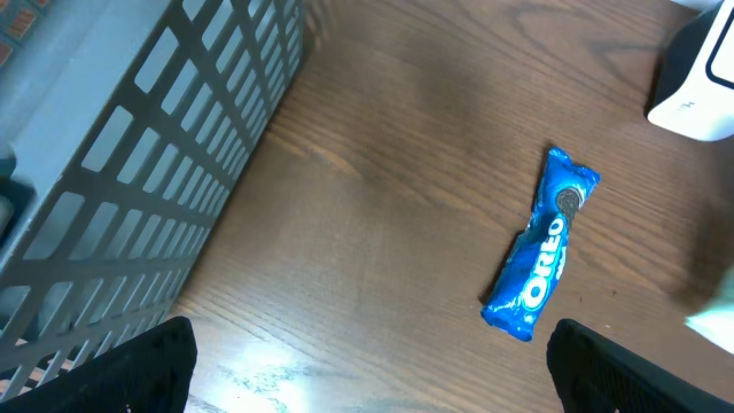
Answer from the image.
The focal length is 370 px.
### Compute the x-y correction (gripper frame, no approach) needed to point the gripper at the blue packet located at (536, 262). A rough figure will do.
Right 15 cm, down 12 cm

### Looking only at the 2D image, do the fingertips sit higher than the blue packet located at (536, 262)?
No

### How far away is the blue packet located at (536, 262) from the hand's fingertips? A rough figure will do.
Approximately 29 cm

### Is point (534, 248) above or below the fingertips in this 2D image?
Above

